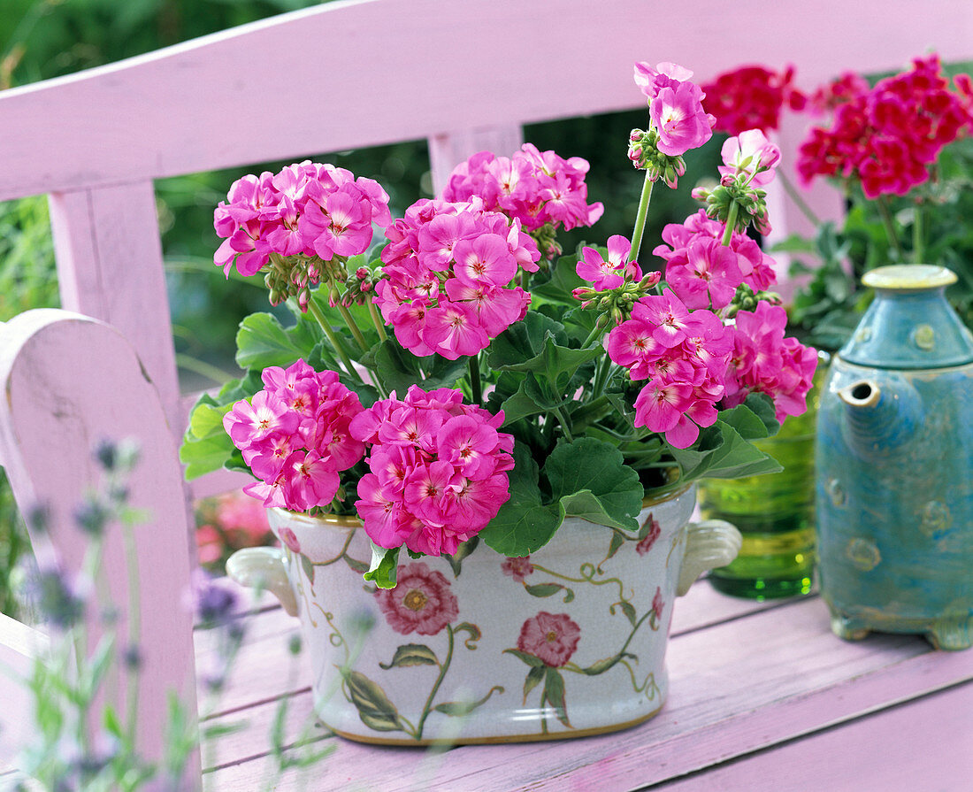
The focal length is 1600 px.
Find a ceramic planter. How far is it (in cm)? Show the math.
Position in the image: (492, 628)
Edge pixels: (234, 578), (737, 550)
Size in the image = √((737 − 234)² + (578 − 550)²) = 504 px
Actual size ≈ 33.5 cm
Distance = focal length × actual size / size in the image = 1600 × 33.5 / 504 = 106.3 cm
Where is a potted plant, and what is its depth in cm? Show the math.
Position in the image: (498, 428)
Edge pixels: (352, 734), (669, 64)
Size in the image = √((669 − 352)² + (734 − 64)²) = 741 px
Actual size ≈ 46.6 cm
Distance = focal length × actual size / size in the image = 1600 × 46.6 / 741 = 100.6 cm
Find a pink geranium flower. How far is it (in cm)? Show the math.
Position in the image: (431, 470)
Edge pixels: (409, 548), (453, 388)
Size in the image = √((453 − 409)² + (548 − 388)²) = 166 px
Actual size ≈ 9.7 cm
Distance = focal length × actual size / size in the image = 1600 × 9.7 / 166 = 93.5 cm
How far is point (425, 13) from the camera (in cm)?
141.8
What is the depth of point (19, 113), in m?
1.22
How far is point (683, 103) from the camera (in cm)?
94.0
